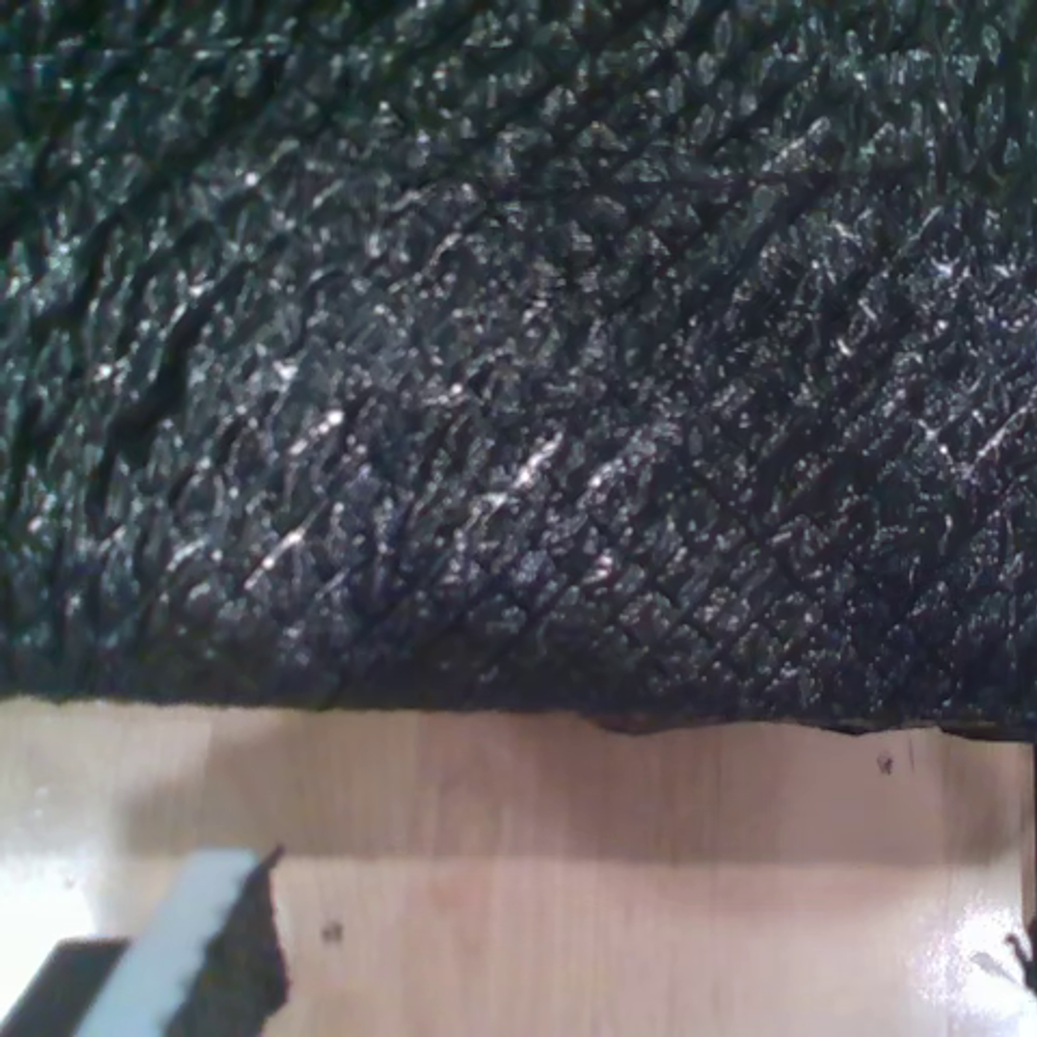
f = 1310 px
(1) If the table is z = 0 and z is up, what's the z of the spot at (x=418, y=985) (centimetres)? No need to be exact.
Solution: around 0 cm
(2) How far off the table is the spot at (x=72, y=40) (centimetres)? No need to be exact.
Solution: around 9 cm
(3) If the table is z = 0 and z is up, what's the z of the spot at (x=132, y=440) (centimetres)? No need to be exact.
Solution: around 10 cm
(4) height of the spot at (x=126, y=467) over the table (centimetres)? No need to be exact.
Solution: around 10 cm
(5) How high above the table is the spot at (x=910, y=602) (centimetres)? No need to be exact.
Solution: around 10 cm
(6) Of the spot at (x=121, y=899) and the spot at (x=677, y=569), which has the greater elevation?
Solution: the spot at (x=677, y=569)
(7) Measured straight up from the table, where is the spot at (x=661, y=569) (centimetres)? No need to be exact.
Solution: around 10 cm
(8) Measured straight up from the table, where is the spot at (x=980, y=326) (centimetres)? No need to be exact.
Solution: around 10 cm
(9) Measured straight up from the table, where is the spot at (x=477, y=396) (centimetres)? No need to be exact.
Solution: around 10 cm
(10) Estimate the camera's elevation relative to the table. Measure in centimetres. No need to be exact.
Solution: around 30 cm
